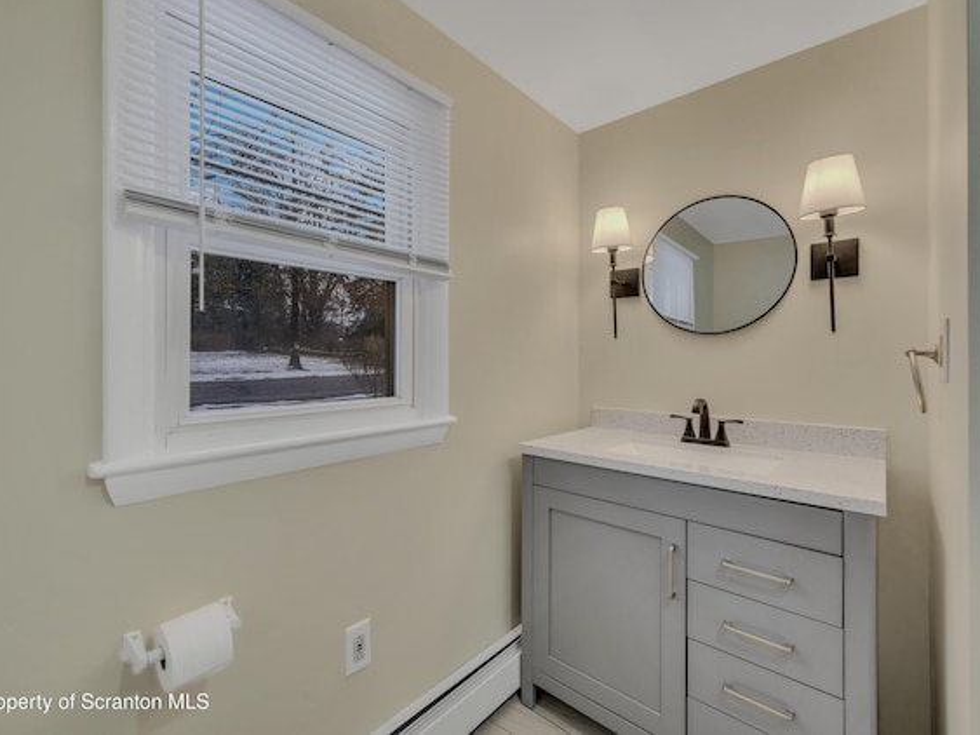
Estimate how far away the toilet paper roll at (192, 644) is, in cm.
89.8
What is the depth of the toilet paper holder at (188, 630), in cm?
88.3
